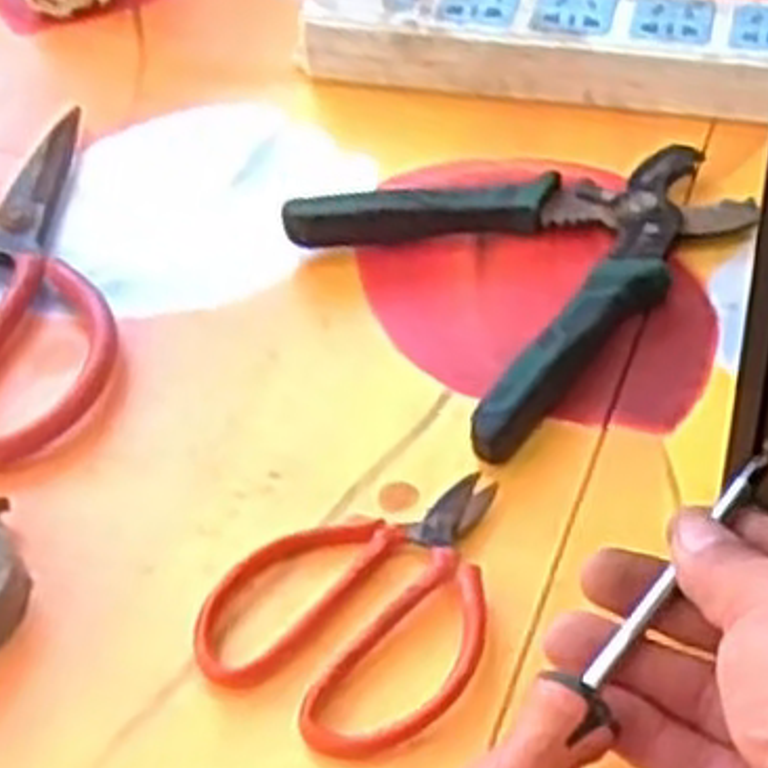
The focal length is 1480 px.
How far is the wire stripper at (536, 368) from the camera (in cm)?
55.1
